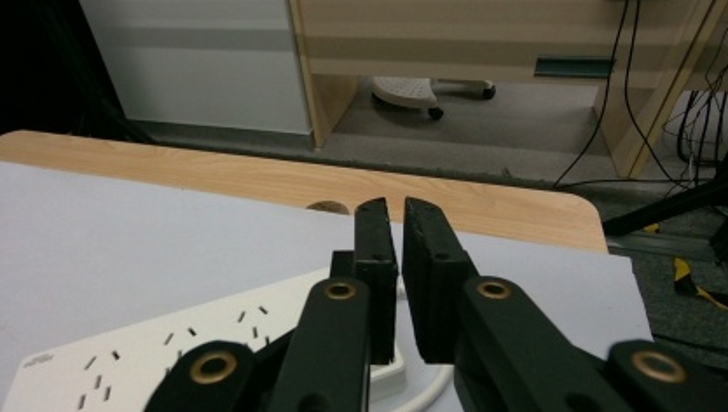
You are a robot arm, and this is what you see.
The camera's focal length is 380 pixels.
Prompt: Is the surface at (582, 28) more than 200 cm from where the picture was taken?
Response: No.

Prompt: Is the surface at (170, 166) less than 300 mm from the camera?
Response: No.

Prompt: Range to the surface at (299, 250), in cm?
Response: 31.1 cm.

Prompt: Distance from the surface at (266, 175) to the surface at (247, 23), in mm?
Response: 1107 mm.

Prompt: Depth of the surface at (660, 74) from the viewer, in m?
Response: 1.115 m.

